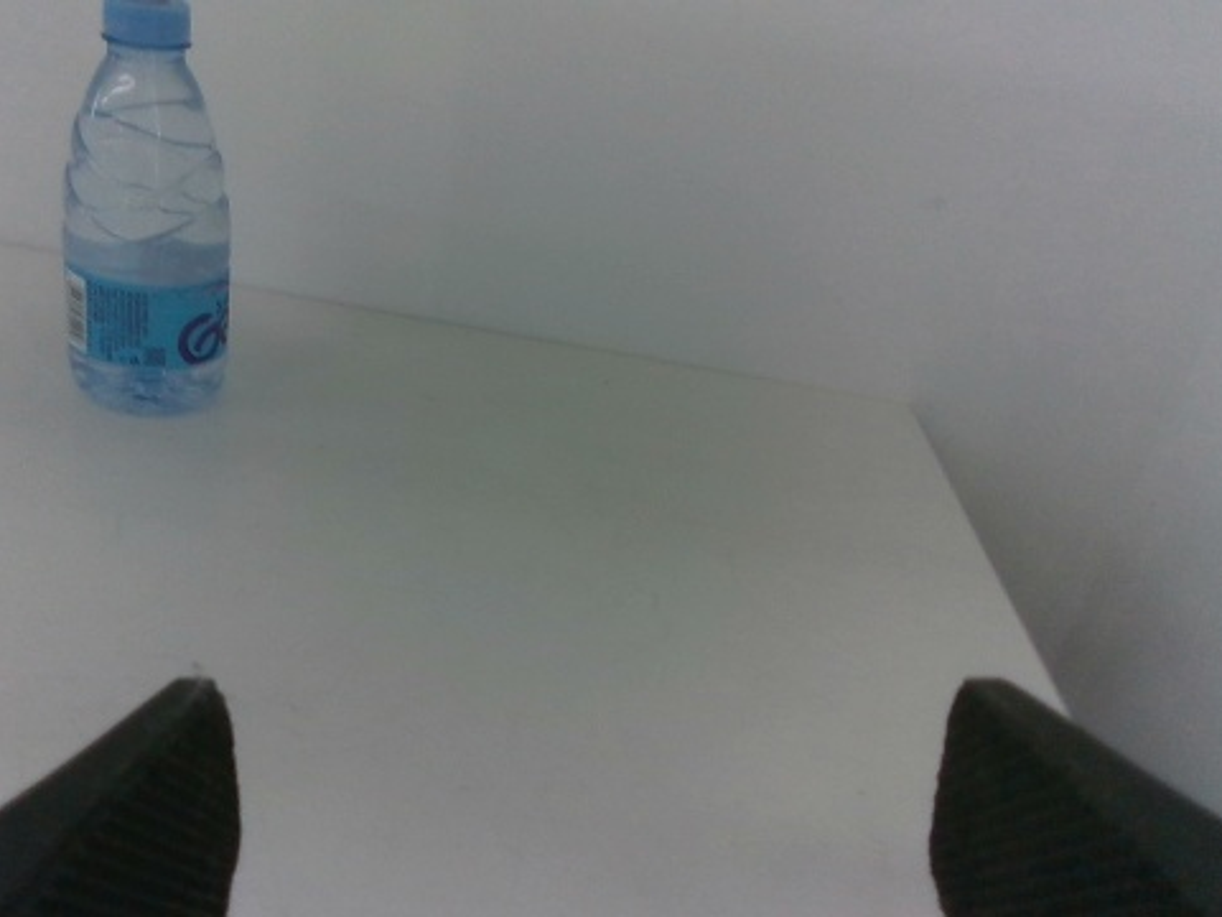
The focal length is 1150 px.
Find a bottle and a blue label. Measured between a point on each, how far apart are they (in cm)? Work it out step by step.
Bottle: pixel (146, 202), depth ≈ 45.9 cm
Blue label: pixel (138, 327), depth ≈ 48.2 cm
Gap in the image plane ≈ 4.8 cm
Depth gap = 48.2 − 45.9 = 2.3 cm
Straight-line distance = √(gap in the image plane² + depth gap²) = √(4.8² + 2.3²) = 5.3 cm
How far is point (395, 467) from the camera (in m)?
0.500
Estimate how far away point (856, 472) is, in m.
0.581
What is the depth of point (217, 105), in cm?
59.7
